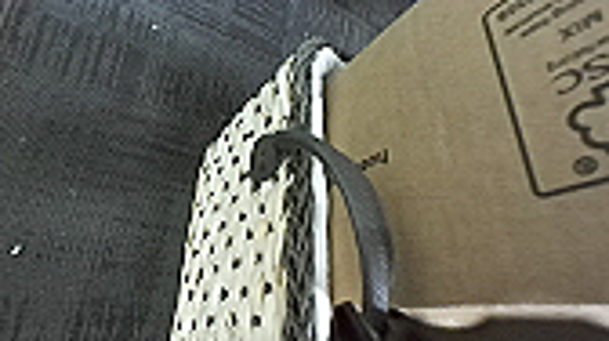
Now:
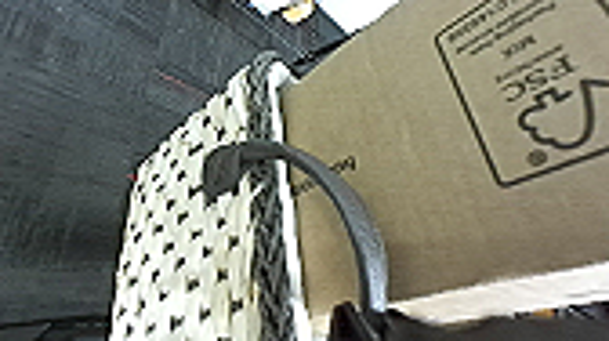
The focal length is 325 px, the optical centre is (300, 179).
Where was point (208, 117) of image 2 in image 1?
[259, 106]
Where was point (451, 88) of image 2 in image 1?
[494, 77]
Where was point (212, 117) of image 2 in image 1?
[262, 106]
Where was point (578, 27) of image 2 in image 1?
out of view
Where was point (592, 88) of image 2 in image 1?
out of view
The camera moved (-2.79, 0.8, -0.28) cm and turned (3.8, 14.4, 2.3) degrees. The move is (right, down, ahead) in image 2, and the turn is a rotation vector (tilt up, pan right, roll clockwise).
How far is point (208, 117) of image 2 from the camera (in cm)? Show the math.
Match in image 1: (259, 106)
Lens distortion: small
With the camera's turn undone = (259, 106) rotated by (-3.8, -14.4, -2.3) degrees = (170, 128)
Shift in x = 170 - 208 = -38 px
Pixels from centre = 170 - 300 = -130 px
Depth = (focal length * move right - pixels from centre * move ahead) / shift = (325 * (-2.79) - (-130) * (-0.28)) / (-38) = (-906.75 - 36.4) / (-38) = -943.15 / (-38) = 24.8 cm
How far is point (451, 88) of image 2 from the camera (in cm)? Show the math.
Match in image 1: (494, 77)
Lens distortion: small
With the camera's turn undone = (494, 77) rotated by (-3.8, -14.4, -2.3) degrees = (390, 104)
Shift in x = 390 - 451 = -61 px
Pixels from centre = 390 - 300 = 90 px
Depth = (focal length * move right - pixels from centre * move ahead) / shift = (325 * (-2.79) - 90 * (-0.28)) / (-61) = (-906.75 - (-25.2)) / (-61) = -881.55 / (-61) = 14.5 cm
